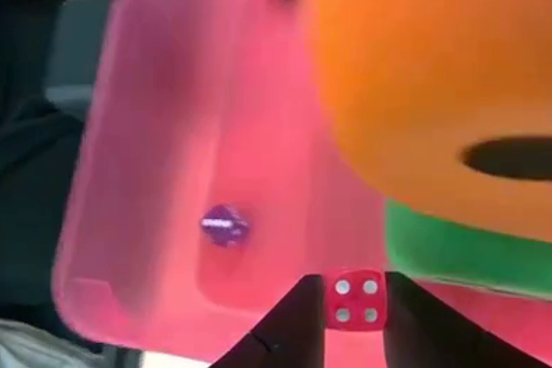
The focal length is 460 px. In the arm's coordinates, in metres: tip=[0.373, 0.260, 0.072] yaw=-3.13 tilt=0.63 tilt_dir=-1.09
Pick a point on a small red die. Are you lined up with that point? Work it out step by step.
Small red die: at (356, 302)
Spot straight below the gripper: (361, 300)
Offset right in the image: about 0.001 m
Offset up in the image: about -0.001 m
Image right, in the arm's axes = (cos(yaw), sin(yaw)) = (cos(-3.13), sin(-3.13)) = (-1.000, -0.012)
Image up, in the arm's axes = (-sin(yaw), cos(yaw)) = (0.012, -1.000)
Move = offset right * image right + offset up * image up = 0.001 * (-1.000, -0.012) + (-0.001) * (0.012, -1.000) = (-0.001, 0.001) m
New position = tip + move = (0.373, 0.260) + (-0.001, 0.001) = (0.372, 0.261) m
Length of the move = sqrt((-0.001)^2 + 0.001^2) = 0.001 m
Lined up (within 0.02 m)? 0.001 < 0.02, so yes
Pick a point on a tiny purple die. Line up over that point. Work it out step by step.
Tiny purple die: at (224, 225)
Spot straight below the gripper: (361, 300)
Offset right in the image: about -0.074 m
Offset up in the image: about 0.034 m
Image right, in the arm's axes = (cos(yaw), sin(yaw)) = (cos(-3.13), sin(-3.13)) = (-1.000, -0.012)
Image up, in the arm's axes = (-sin(yaw), cos(yaw)) = (0.012, -1.000)
Move = offset right * image right + offset up * image up = -0.074 * (-1.000, -0.012) + 0.034 * (0.012, -1.000) = (0.074, -0.033) m
New position = tip + move = (0.373, 0.260) + (0.074, -0.033) = (0.447, 0.227) m
Length of the move = sqrt(0.074^2 + (-0.033)^2) = 0.081 m
Lined up to begin with (within 0.02 m)? 0.081 >= 0.02, so no
